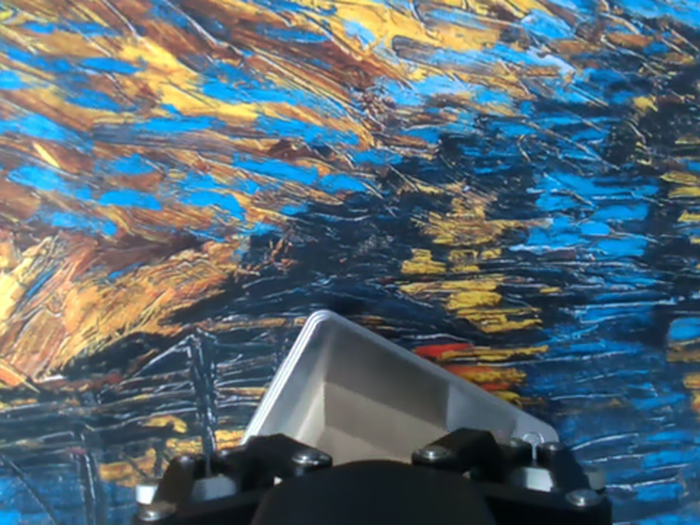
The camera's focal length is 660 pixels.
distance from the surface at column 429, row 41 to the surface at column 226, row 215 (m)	0.12
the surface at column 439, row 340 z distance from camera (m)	0.30
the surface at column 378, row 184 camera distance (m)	0.29
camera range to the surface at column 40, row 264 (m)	0.29
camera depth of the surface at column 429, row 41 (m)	0.29
